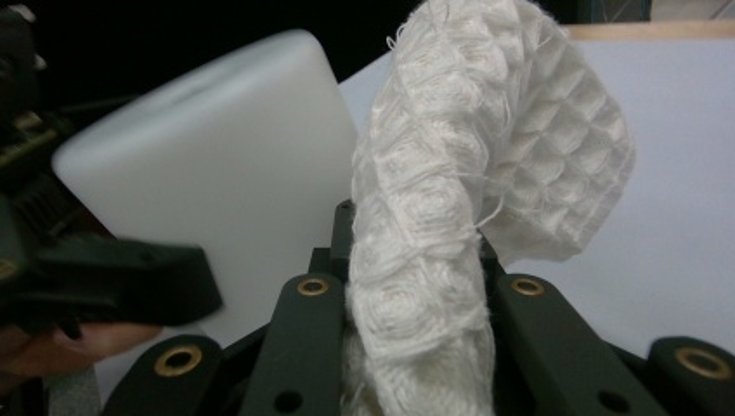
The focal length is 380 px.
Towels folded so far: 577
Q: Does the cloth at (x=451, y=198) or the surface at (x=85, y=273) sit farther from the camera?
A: surface at (x=85, y=273)
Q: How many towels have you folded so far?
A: 577 towels
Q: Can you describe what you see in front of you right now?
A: My dark jaws are around a white, textured piece of cloth that curves over toward the right. To the left is a smooth white object with rounded corners, with part of a hand near the left edge. A pale surface lies behind the cloth, and the upper left background is very dark.
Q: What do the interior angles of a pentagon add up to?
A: The interior angles of a pentagon add up to 540 degrees.
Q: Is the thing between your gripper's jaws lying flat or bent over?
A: Bent over
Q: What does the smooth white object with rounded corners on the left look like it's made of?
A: It looks like it's made of translucent white plastic.
